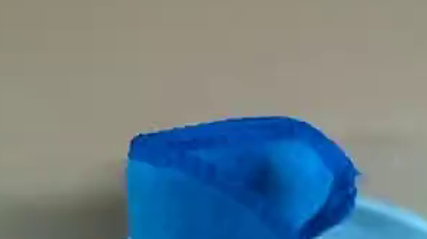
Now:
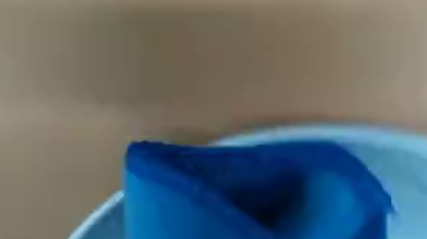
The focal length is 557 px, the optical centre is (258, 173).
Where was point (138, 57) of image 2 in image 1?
[95, 167]
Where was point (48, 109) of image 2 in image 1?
[18, 219]
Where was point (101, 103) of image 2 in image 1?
[65, 208]
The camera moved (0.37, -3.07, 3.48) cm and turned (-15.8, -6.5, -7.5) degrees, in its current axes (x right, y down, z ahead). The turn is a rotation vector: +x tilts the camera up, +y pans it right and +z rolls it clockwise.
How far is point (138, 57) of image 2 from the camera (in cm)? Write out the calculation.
In image 1: (95, 167)
Lens distortion: small
Corrected for the turn = (95, 167) rotated by (15.8, 6.5, 7.5) degrees = (168, -7)
Parallax in y = -7 − 57 = -64 px
Pixels from centre = -7 − 173 = -180 px
Depth = (focal length × move down − pixels from centre × move ahead) ÷ parallax = (557 × (-3.07) − (-180) × 3.48) ÷ (-64) = (-1709.99 − (-626.4)) ÷ (-64) = -1083.59 ÷ (-64) = 16.9 cm
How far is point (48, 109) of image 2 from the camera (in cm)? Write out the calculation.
In image 1: (18, 219)
Lens distortion: small
Corrected for the turn = (18, 219) rotated by (15.8, 6.5, 7.5) degrees = (92, 38)
Parallax in y = 38 − 109 = -71 px
Pixels from centre = 38 − 173 = -135 px
Depth = (focal length × move down − pixels from centre × move ahead) ÷ parallax = (557 × (-3.07) − (-135) × 3.48) ÷ (-71) = (-1709.99 − (-469.8)) ÷ (-71) = -1240.19 ÷ (-71) = 17.5 cm
